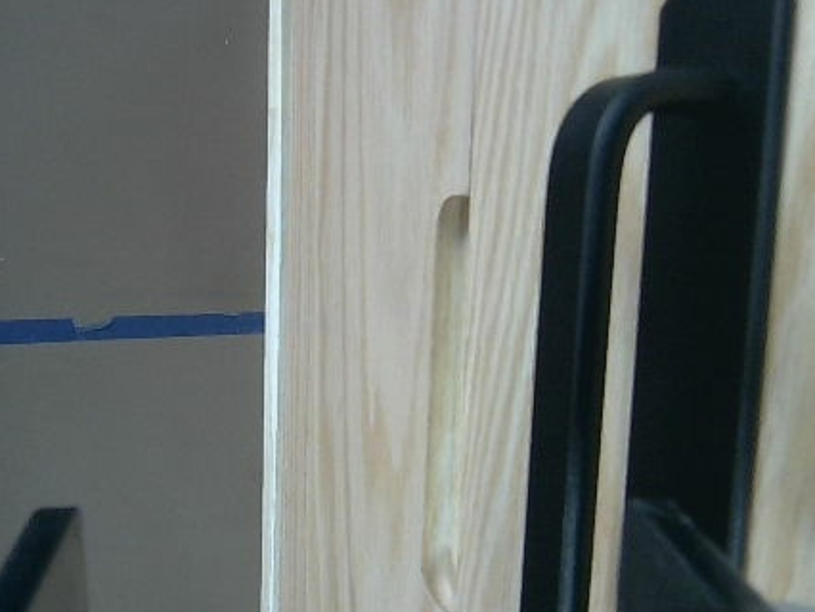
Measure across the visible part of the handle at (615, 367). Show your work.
Physical size ≈ 4.0 cm
Opposite edges: (536, 361), (759, 378)
Apparent size = sqrt((759 - 536)^2 + (378 - 361)^2) = 224 px
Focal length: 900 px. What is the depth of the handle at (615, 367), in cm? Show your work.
Distance from the camera = focal length * physical size / apparent size = 900 * 4.0 / 224 = 16.1 cm
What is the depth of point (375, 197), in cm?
29.8
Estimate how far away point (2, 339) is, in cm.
35.7
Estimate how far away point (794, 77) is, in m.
0.157
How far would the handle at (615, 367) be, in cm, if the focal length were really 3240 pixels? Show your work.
Distance from the camera = focal length * physical size / apparent size = 3240 * 4.0 / 224 = 57.9 cm
